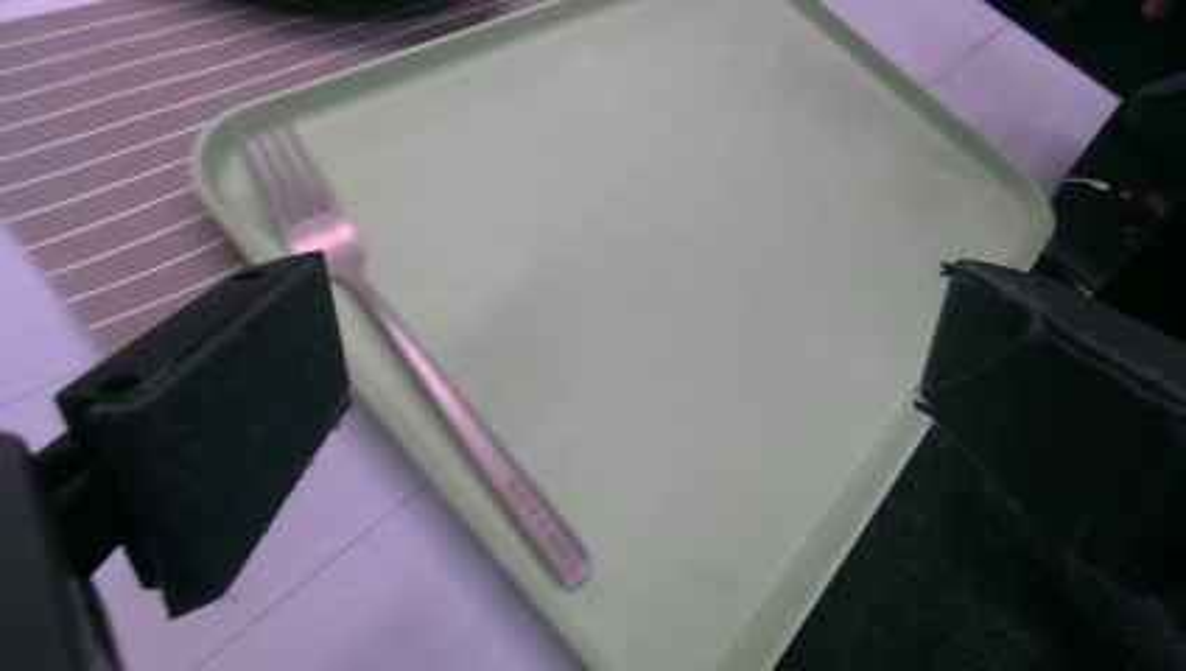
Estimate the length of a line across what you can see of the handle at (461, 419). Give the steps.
True size ≈ 12.9 cm
Edge pixels: (356, 278), (582, 580)
Size in the image = √((582 − 356)² + (580 − 278)²) = 377 px
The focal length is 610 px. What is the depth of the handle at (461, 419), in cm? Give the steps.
Depth = focal length × true size / size in the image = 610 × 12.9 / 377 = 20.9 cm
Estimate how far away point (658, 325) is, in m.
0.25
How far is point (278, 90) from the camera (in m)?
0.25
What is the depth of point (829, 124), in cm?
35.0
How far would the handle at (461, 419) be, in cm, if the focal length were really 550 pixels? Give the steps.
Depth = focal length × true size / size in the image = 550 × 12.9 / 377 = 18.8 cm
